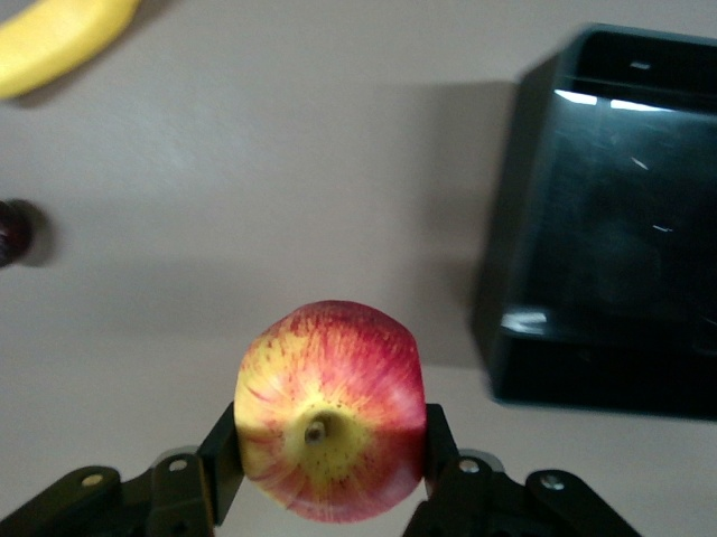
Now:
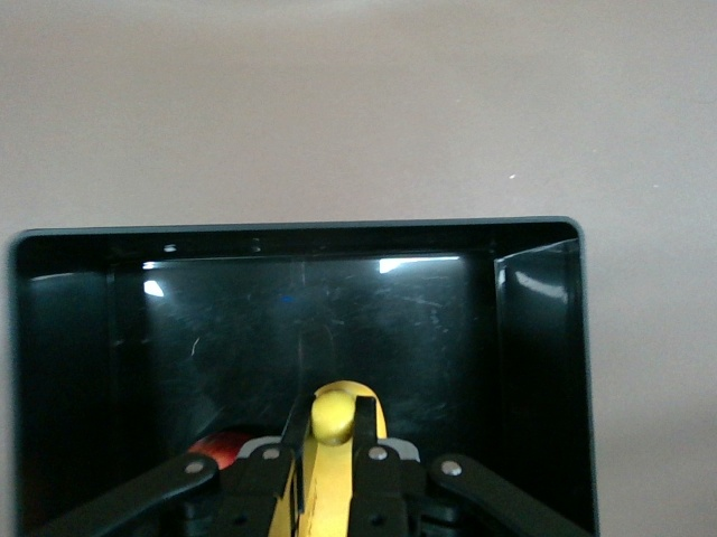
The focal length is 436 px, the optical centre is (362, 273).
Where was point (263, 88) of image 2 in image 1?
out of view
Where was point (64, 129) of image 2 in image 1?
out of view
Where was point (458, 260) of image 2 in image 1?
out of view
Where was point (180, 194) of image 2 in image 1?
[559, 29]
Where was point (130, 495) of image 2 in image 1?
on the gripper
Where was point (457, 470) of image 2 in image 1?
on the gripper
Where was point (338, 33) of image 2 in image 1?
out of view
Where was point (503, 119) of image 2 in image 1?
out of view
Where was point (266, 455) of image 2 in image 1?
on the gripper
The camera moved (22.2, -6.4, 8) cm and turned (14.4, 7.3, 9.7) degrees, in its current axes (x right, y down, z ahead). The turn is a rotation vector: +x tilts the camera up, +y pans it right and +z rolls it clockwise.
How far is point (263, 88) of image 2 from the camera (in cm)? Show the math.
Match in image 1: out of view, so can't triangulate
Depth ≈ 33.7 cm
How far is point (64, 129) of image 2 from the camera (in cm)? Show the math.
Match in image 1: out of view, so can't triangulate
Depth ≈ 31.6 cm
